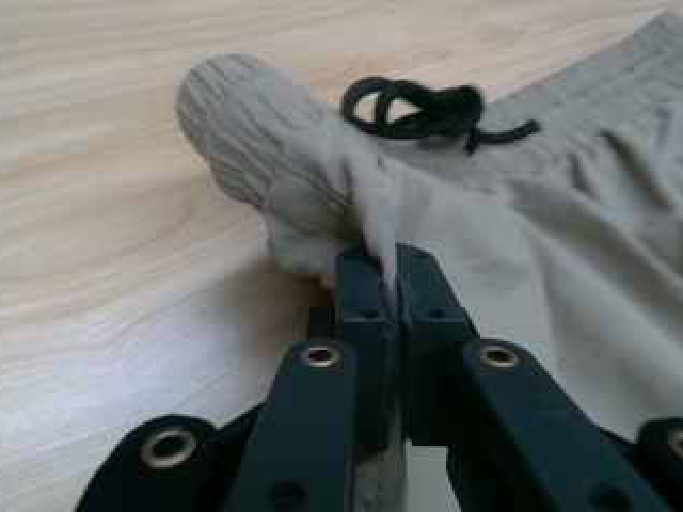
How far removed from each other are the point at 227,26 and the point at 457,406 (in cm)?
26.8

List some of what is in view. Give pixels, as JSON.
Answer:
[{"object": "drawstring", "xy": [425, 109]}]

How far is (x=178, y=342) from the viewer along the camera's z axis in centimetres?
16.5

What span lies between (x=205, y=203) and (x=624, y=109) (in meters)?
0.252

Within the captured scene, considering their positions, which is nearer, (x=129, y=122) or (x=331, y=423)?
(x=331, y=423)

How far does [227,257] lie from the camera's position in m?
0.187

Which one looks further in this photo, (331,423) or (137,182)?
(137,182)

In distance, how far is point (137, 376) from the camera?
156mm

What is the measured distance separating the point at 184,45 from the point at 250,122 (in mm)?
159

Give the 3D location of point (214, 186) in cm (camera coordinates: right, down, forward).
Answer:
(-5.7, -3.1, 20.6)

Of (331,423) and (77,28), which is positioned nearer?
(331,423)

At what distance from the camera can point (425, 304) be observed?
84mm

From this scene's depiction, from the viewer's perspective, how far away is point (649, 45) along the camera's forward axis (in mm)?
316

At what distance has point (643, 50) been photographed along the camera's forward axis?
312mm

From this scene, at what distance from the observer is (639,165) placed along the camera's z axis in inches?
9.75

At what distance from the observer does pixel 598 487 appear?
0.048 meters

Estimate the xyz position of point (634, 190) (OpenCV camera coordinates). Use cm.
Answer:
(15.3, -3.4, 24.2)

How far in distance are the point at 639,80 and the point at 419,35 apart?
5.64 inches
